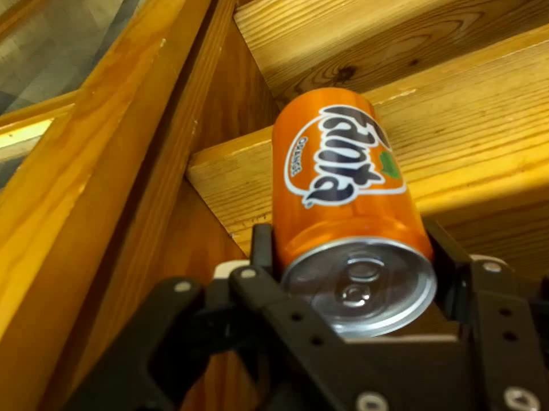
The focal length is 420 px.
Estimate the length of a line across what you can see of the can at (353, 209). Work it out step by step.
True size ≈ 5.4 cm
Edge pixels: (274, 240), (407, 189)
Size in pixels = sqrt((407 - 274)^2 + (240 - 189)^2) = 142 px
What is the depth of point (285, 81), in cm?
62.0
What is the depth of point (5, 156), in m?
0.329
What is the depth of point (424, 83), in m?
0.258
